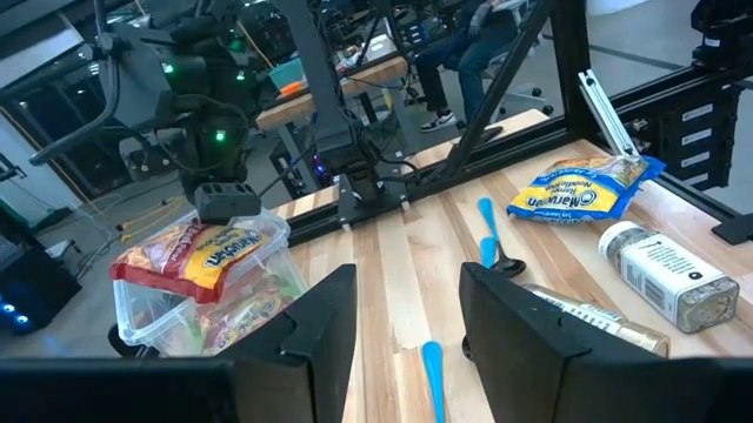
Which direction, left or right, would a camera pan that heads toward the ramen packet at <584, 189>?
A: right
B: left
A
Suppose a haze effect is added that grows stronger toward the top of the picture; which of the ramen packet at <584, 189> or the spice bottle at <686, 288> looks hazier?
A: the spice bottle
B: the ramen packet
B
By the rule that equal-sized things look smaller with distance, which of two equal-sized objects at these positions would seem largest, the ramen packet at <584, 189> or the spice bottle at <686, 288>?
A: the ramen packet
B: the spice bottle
B
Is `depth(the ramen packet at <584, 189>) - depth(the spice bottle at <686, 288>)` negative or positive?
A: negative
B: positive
B
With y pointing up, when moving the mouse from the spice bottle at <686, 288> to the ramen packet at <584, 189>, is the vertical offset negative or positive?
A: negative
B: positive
B
